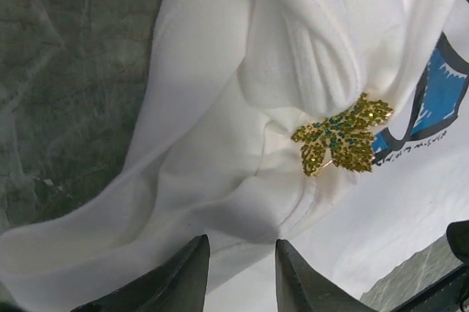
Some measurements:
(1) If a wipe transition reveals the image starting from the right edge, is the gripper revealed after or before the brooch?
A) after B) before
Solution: A
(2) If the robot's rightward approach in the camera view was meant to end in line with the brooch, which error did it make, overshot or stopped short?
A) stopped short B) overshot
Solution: A
